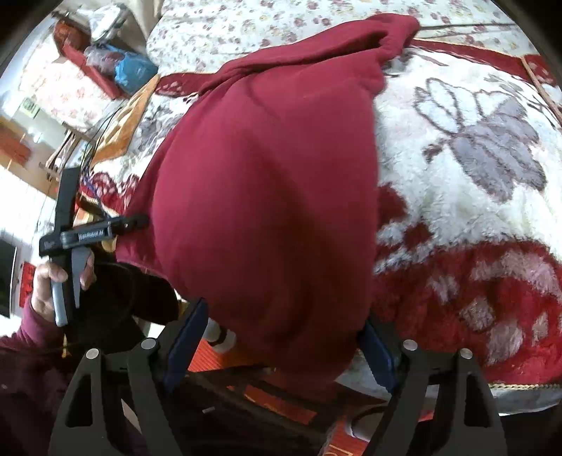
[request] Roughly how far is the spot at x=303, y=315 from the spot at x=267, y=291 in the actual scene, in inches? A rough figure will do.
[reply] 1 in.
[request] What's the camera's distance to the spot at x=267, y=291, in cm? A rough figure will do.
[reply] 13 cm.
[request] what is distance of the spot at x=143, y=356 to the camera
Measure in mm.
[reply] 62 mm.
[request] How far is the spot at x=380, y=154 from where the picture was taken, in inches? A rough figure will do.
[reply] 5 in.
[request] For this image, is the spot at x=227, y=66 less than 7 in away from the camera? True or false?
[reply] False.
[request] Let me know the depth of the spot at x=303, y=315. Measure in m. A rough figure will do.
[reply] 0.12 m.
